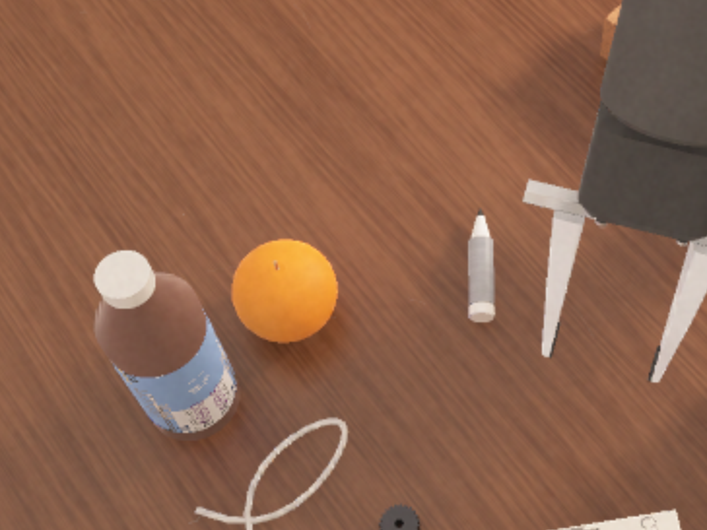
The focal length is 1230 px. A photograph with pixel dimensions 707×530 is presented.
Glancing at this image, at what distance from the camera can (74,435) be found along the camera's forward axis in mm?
867

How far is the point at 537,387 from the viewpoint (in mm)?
846

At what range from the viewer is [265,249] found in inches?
33.45

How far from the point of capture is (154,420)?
839 mm

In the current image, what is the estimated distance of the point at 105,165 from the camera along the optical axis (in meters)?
0.968

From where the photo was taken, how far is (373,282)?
89.7cm
